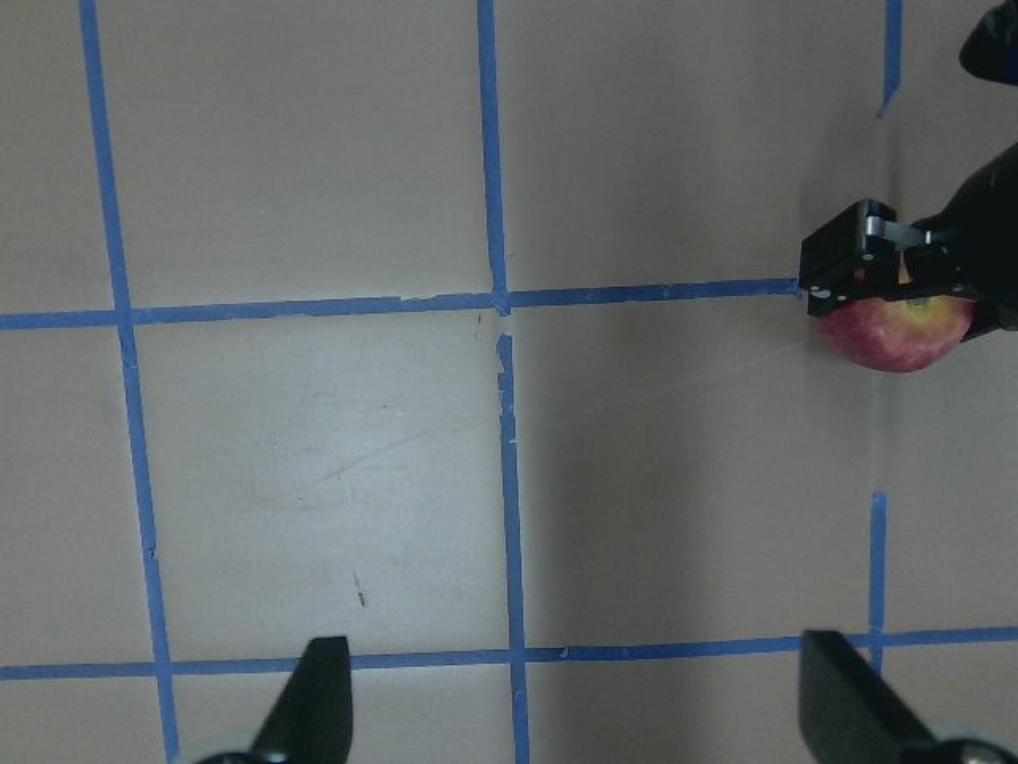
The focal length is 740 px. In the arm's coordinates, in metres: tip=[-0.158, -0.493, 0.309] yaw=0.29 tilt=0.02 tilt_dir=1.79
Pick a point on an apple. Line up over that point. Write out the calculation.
Apple: pixel (902, 335)
Where the gripper would land: (535, 428)
Gap right in the picture ≈ 0.197 m
Gap up in the picture ≈ 0.057 m
Picture right, in the arm's axes = (cos(yaw), sin(yaw)) = (cos(0.29), sin(0.29)) = (0.958, 0.286)
Picture up, in the arm's axes = (-sin(yaw), cos(yaw)) = (-0.286, 0.958)
Move = gap right × picture right + gap up × picture up = 0.197 × (0.958, 0.286) + 0.057 × (-0.286, 0.958) = (0.172, 0.111) m
New position = tip + move = (-0.158, -0.493) + (0.172, 0.111) = (0.014, -0.382) m
Length of the move = √(0.172² + 0.111²) = 0.205 m
Lined up to begin with (within 0.02 m)? 0.205 ≥ 0.02, so no
